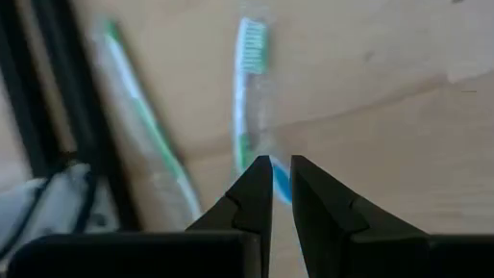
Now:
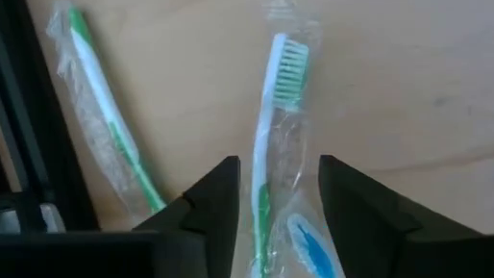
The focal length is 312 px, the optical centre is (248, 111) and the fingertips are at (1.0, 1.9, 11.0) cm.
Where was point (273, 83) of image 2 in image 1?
[242, 54]
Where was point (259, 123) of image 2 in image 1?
[235, 85]
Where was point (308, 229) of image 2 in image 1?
[278, 165]
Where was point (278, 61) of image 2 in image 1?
[243, 37]
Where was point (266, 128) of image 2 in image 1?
[241, 89]
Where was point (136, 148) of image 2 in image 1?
[155, 118]
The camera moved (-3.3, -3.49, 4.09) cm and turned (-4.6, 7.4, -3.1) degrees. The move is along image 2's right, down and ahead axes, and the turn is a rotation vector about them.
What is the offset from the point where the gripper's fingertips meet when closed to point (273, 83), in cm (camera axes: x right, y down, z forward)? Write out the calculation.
Same point in image 1: (242, 54)
Lens distortion: small
Without the rotation = (242, 54) rotated by (4.6, -7.4, 3.1) degrees = (205, 26)
Parallax in x = 205 - 273 = -68 px
Pixels from centre = 205 - 248 = -43 px
Depth = (focal length * move right - pixels from centre * move ahead) / parallax = (312 * (-3.3) - (-43) * 4.09) / (-68) = (-1029.6 - (-175.87)) / (-68) = -853.73 / (-68) = 12.6 cm
Right of the camera = (x - centre x) * depth / focal length = (273 - 248) * 12.6 / 312 = 1.0 cm
Down from the camera = (y - centre y) * depth / focal length = (83 - 111) * 12.6 / 312 = -1.1 cm
Offset = (right, down, depth) - fingertips = (1.0, -1.1, 12.6) - (1.0, 1.9, 11.0) = (0.0, -3.0, 1.6) cm
Would closing now pinch that exact spot? no
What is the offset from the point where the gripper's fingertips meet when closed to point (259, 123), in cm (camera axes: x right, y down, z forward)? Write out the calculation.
Same point in image 1: (235, 85)
Lens distortion: small
Without the rotation = (235, 85) rotated by (4.6, -7.4, 3.1) degrees = (196, 57)
Parallax in y = 57 - 123 = -66 px
Pixels from centre = 57 - 111 = -54 px
Depth = (focal length * move down - pixels from centre * move ahead) / parallax = (312 * (-3.49) - (-54) * 4.09) / (-66) = (-1088.88 - (-220.86)) / (-66) = -868.02 / (-66) = 13.2 cm
Right of the camera = (x - centre x) * depth / focal length = (259 - 248) * 13.2 / 312 = 0.5 cm
Down from the camera = (y - centre y) * depth / focal length = (123 - 111) * 13.2 / 312 = 0.5 cm
Offset = (right, down, depth) - fingertips = (0.5, 0.5, 13.2) - (1.0, 1.9, 11.0) = (-0.5, -1.4, 2.2) cm
Would closing now pinch that exact spot? no
